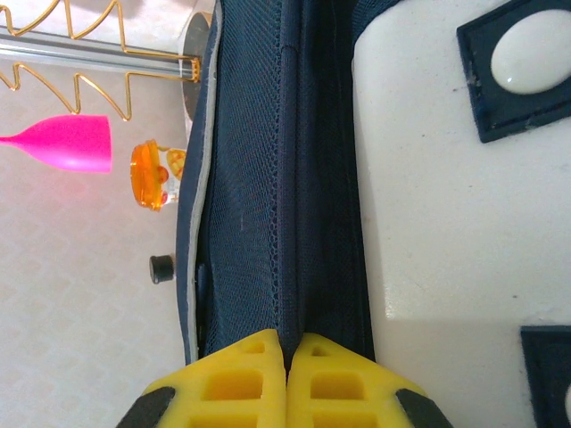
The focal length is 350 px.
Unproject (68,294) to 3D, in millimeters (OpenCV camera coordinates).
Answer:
(-373, 134, 599)

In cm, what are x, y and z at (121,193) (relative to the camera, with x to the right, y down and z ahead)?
(-30.8, -4.3, 65.9)

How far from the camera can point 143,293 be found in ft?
2.17

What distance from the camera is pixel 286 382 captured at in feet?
0.22

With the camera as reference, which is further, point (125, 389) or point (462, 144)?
point (125, 389)

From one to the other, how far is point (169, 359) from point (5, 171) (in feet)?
1.43

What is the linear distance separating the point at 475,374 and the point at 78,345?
26.92 inches

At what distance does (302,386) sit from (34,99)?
2.401 ft

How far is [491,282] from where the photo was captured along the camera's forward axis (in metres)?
0.07

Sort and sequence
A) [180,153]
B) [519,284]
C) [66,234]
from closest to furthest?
[519,284] < [180,153] < [66,234]

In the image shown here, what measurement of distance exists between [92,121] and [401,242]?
1.704ft

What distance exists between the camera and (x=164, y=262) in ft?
1.62

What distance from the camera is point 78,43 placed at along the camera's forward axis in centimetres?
61.3

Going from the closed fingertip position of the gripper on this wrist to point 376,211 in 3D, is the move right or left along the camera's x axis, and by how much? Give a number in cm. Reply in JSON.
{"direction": "right", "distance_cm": 2.5}

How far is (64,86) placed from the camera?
62.8 centimetres

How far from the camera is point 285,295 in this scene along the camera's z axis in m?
0.08

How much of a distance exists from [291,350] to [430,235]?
4.3cm

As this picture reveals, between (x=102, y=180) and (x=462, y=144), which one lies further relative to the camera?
(x=102, y=180)

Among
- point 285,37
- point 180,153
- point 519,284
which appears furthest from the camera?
point 180,153

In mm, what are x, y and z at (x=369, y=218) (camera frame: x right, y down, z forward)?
(24, 1, 101)

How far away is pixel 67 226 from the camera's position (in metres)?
0.61

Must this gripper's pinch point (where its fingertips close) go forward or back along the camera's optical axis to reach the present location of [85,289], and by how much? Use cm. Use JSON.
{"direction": "forward", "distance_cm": 51.9}

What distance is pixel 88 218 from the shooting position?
627 millimetres

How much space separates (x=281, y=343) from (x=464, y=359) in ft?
0.13

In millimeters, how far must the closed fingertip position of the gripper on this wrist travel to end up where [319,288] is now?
19

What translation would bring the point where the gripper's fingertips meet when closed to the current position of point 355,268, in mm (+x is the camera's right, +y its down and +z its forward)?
(20, -21, 12)

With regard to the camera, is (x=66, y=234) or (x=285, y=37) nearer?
(x=285, y=37)
